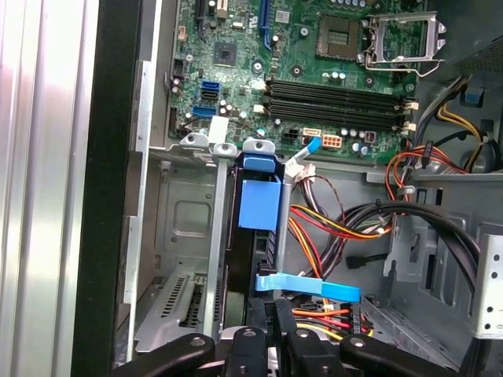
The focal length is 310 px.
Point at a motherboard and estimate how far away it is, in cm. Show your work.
Location: (275, 66)
Edge pixels: (174, 61), (416, 83)
Span in the image = √((416 − 174)² + (83 − 61)²) = 243 px
Physical span ≈ 24.4 cm
Depth = focal length × physical span ÷ span in the image = 310 × 24.4 ÷ 243 = 31.1 cm
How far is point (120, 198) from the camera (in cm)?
14.7
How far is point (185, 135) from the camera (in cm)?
30.1
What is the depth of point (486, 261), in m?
0.18
